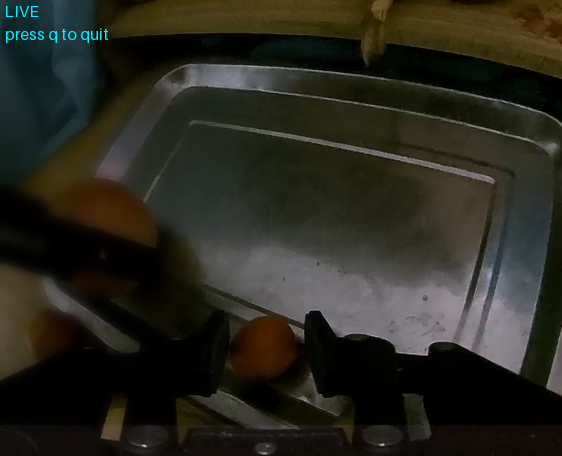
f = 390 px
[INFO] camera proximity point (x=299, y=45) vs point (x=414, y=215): point (x=414, y=215)
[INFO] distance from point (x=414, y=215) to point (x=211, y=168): 125mm
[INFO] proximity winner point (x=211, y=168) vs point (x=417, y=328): point (x=417, y=328)
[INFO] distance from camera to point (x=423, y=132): 208mm
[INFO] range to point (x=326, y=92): 237mm
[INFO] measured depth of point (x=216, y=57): 271mm
